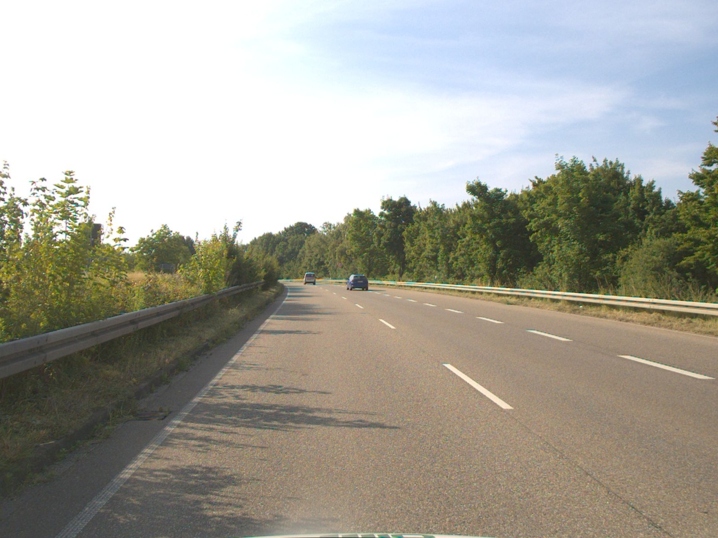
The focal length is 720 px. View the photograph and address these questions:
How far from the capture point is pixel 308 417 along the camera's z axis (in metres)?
7.85

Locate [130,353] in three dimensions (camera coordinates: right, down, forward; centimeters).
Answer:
(-367, 130, 1154)

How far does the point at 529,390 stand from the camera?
32.2 ft

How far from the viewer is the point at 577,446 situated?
664 centimetres

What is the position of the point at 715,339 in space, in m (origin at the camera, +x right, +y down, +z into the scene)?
(8.72, 1.64, 17.97)

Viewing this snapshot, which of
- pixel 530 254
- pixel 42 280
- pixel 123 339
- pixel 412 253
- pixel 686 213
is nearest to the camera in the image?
pixel 42 280

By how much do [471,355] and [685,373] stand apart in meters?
3.70

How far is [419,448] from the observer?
6.49 m

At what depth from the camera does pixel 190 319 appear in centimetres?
1702

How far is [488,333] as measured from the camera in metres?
19.1

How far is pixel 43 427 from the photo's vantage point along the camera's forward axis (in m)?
6.14

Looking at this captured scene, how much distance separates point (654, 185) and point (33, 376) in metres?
40.7

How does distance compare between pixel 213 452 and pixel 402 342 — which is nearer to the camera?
pixel 213 452

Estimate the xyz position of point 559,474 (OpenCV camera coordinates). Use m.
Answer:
(1.55, 1.51, 5.66)

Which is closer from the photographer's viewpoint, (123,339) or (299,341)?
(123,339)

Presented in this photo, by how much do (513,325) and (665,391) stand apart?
12.1 m

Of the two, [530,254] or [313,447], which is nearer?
[313,447]

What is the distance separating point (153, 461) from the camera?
602cm

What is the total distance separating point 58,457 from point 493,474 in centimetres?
348

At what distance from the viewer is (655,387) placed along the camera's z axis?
10.3 meters

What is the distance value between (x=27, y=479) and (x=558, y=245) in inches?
1337

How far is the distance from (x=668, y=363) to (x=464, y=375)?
14.6 feet

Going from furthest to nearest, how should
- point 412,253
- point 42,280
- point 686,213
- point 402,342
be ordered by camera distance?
point 412,253, point 686,213, point 402,342, point 42,280
